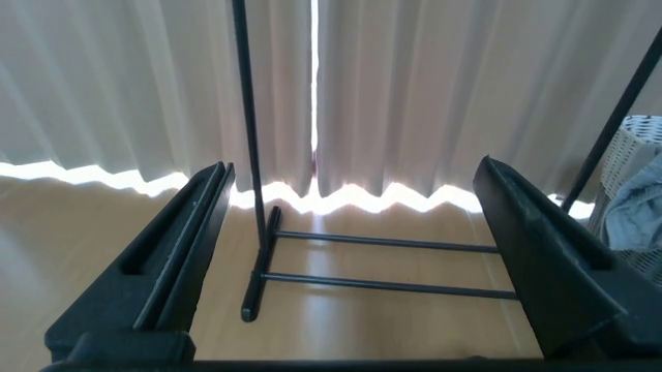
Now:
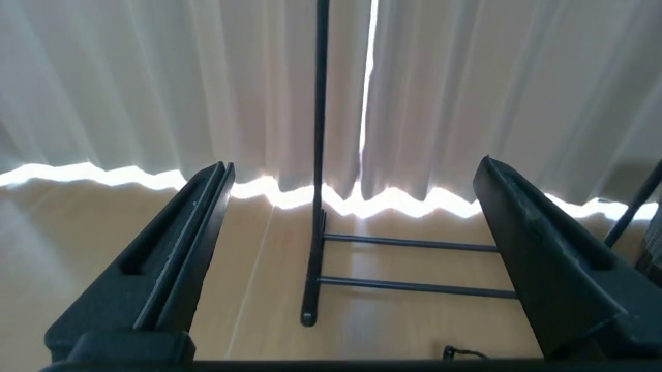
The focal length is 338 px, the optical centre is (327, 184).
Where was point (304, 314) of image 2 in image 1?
[243, 310]
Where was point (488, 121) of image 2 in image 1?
[437, 118]
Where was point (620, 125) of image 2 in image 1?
[567, 121]
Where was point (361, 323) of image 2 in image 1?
[303, 320]
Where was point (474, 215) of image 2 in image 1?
[431, 209]
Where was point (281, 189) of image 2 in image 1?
[239, 189]
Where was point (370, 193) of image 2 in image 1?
[328, 190]
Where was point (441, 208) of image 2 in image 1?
[399, 203]
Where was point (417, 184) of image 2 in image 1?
[373, 180]
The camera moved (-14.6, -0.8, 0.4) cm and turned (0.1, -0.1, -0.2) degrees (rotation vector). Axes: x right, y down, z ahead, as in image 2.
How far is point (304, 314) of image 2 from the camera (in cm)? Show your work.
Match in image 1: (243, 310)
Lens distortion: small
With the camera's turn undone = (243, 310) rotated by (-0.1, 0.1, 0.2) degrees = (243, 310)
Disparity in x = 243 − 304 = -61 px
Pixels from centre = 243 − 327 = -84 px
Depth = (focal length × move right − pixels from centre × move ahead) ÷ disparity = (338 × (-14.6) − (-84) × 0.4) ÷ (-61) = (-4934.8 − (-33.6)) ÷ (-61) = -4901.2 ÷ (-61) = 80.3 cm
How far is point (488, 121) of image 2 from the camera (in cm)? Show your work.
Match in image 1: (437, 118)
Lens distortion: small
With the camera's turn undone = (437, 118) rotated by (-0.1, 0.1, 0.2) degrees = (438, 119)
Disparity in x = 438 − 488 = -50 px
Pixels from centre = 438 − 327 = 111 px
Depth = (focal length × move right − pixels from centre × move ahead) ÷ disparity = (338 × (-14.6) − 111 × 0.4) ÷ (-50) = (-4934.8 − 44.4) ÷ (-50) = -4979.2 ÷ (-50) = 99.6 cm
